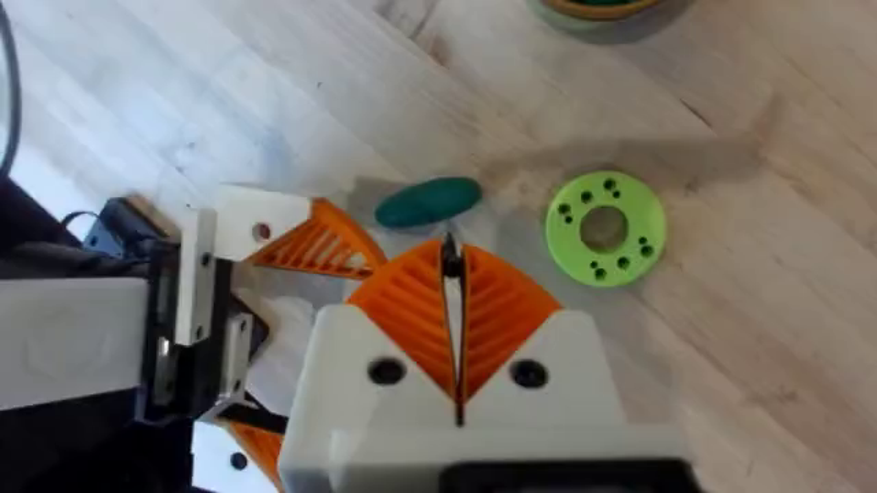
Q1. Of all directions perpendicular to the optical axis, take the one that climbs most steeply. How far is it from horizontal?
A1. about 16 degrees

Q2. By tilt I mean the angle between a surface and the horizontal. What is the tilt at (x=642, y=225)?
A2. about 4 degrees

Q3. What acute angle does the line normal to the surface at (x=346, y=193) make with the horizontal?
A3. about 90 degrees

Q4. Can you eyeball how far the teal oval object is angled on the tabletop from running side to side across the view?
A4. about 15 degrees

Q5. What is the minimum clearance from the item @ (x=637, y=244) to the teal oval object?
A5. about 53 mm

